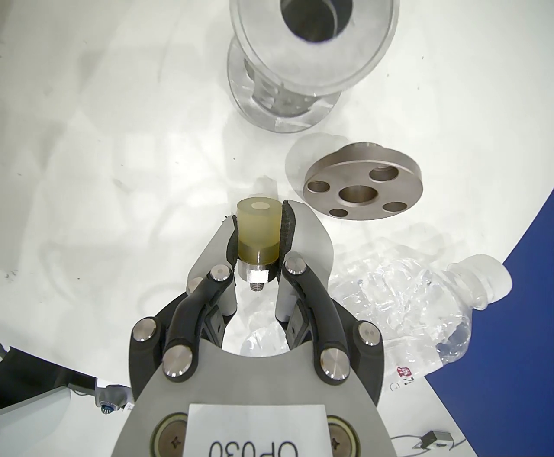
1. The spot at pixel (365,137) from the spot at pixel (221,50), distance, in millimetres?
It comes to 439 mm.
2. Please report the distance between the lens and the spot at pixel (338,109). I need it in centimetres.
Looks like 55.4 cm.
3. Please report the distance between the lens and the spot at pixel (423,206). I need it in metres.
Approximately 0.663 m.
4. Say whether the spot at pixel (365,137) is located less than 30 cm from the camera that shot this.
no
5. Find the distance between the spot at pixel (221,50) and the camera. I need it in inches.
The depth is 19.1 in.
